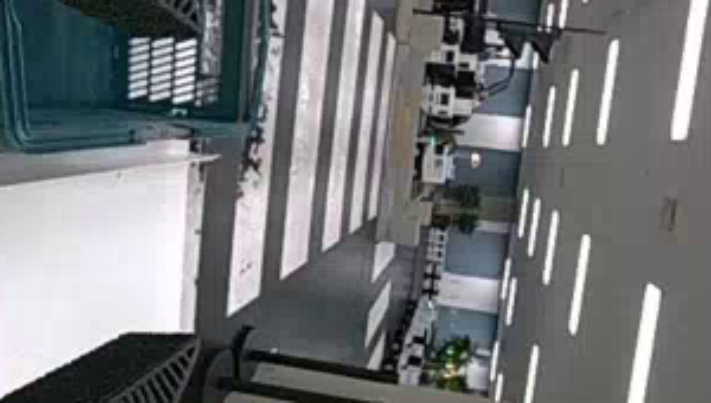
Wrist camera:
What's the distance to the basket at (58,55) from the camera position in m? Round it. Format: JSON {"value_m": 0.5}
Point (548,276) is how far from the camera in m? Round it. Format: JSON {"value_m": 8.3}
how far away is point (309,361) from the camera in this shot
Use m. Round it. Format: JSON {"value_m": 2.9}
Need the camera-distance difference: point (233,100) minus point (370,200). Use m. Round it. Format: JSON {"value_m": -5.6}
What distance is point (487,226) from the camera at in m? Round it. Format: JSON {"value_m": 14.3}
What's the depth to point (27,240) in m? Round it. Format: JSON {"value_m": 0.5}
